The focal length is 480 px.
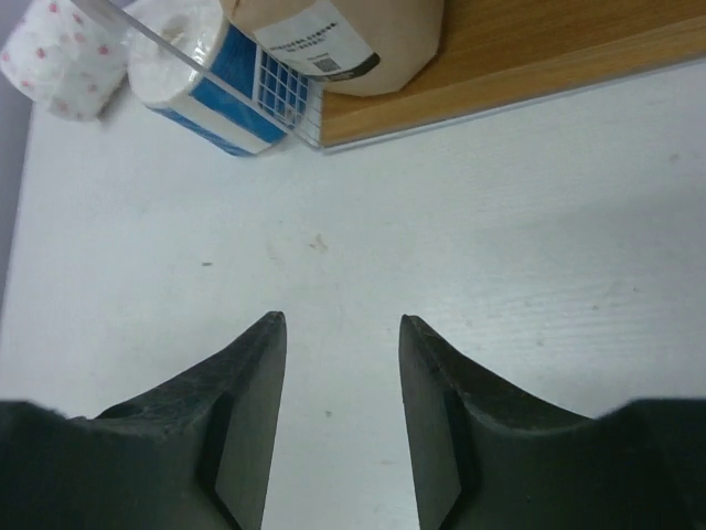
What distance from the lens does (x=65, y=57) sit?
497mm

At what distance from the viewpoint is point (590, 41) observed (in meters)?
0.281

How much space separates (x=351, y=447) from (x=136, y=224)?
338 millimetres

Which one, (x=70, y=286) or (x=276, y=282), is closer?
(x=276, y=282)

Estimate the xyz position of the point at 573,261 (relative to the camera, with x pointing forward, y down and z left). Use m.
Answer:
(0.276, -0.002, -0.127)

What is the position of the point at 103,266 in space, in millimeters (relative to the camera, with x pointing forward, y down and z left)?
(528, 2, 278)

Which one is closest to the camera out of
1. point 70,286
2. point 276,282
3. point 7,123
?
point 276,282

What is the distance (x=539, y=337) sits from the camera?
279 millimetres

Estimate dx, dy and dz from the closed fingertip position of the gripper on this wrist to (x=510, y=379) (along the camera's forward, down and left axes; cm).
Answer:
(13.4, 5.0, -9.7)

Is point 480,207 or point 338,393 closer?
point 480,207

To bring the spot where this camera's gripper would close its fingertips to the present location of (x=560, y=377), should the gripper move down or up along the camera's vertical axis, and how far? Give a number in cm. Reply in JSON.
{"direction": "down", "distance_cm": 4.5}

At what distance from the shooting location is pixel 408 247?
0.333 meters

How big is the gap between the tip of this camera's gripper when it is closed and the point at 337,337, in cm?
20.5

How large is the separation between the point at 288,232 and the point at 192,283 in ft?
0.383

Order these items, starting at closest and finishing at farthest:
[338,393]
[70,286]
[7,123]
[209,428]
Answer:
[209,428] < [338,393] < [70,286] < [7,123]

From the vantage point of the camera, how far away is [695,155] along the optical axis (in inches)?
9.98

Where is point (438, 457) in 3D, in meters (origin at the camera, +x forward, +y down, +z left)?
(0.082, 0.033, -0.015)

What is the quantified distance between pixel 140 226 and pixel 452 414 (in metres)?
0.496

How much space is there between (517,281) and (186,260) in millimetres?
307

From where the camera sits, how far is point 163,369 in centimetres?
44.5

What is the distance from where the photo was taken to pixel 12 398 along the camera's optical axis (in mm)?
580

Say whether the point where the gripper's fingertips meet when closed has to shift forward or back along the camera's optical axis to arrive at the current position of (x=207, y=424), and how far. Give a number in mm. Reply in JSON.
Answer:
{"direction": "back", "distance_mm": 83}

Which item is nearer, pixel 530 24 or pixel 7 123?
pixel 530 24

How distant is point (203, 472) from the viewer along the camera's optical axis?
0.203 feet

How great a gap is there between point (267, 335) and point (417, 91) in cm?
26.8

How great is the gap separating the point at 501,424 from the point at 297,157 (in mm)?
365

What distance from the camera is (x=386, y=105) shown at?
35.0 cm
